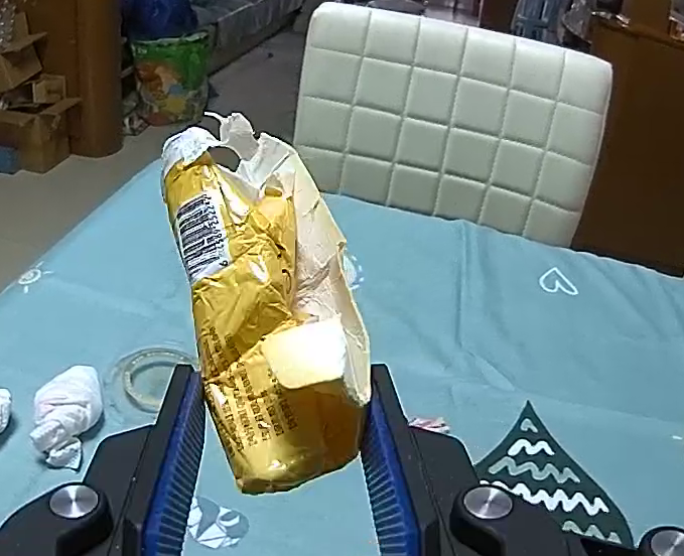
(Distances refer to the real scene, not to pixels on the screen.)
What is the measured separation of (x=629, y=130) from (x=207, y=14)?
228.1cm

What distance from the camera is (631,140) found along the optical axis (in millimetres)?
1860

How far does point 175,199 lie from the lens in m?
0.137

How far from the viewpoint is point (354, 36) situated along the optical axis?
0.733m

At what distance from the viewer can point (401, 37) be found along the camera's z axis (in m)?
0.728

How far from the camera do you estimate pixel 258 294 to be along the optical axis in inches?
4.86

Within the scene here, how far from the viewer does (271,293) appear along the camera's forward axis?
12.4 cm

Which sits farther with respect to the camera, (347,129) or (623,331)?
(347,129)

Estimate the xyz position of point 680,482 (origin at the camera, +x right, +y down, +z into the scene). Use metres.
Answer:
(0.267, 0.162, 0.416)

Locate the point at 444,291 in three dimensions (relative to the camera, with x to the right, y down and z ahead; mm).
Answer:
(98, 13, 586)

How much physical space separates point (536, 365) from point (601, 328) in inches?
4.05

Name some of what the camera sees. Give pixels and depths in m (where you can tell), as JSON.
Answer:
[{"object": "clear round dish", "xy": [149, 375]}, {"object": "barcode", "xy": [201, 237], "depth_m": 0.131}]

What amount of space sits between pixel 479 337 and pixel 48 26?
2.222 metres

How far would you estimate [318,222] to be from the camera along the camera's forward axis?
0.454ft

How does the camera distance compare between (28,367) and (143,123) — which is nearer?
(28,367)

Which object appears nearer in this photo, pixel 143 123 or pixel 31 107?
pixel 31 107

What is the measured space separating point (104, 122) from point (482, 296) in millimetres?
2146

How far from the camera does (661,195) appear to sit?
6.304ft
